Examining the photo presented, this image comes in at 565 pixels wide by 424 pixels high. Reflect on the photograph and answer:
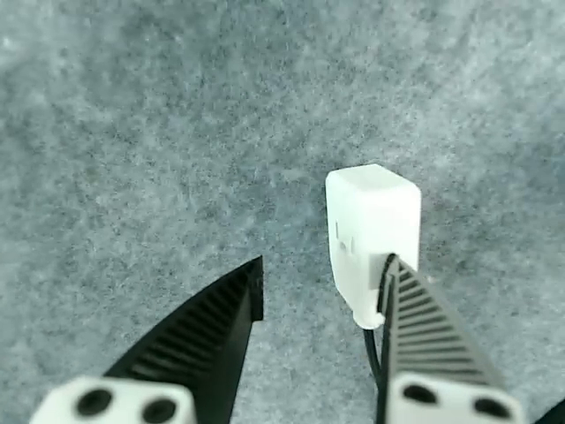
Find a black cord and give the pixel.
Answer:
(372, 349)

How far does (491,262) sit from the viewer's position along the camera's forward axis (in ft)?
0.496

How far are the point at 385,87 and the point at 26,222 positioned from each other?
0.452 feet

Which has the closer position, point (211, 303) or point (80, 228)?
point (211, 303)

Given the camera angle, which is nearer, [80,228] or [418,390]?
[418,390]

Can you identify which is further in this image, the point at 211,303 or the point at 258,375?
the point at 258,375

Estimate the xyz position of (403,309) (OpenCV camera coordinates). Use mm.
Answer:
(30, 24, 99)

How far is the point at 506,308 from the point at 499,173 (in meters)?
0.058

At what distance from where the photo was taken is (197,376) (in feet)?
0.276

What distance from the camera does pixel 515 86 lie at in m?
0.124

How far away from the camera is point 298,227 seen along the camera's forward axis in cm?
14.8

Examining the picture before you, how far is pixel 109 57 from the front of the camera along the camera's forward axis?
12.4 centimetres

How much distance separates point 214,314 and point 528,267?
121 millimetres

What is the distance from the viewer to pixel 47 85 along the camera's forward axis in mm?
129

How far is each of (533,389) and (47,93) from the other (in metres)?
0.226

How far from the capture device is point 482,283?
0.155 m

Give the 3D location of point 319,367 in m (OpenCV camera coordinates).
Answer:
(0.016, 0.068, 0.177)

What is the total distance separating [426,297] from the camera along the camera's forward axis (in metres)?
0.102
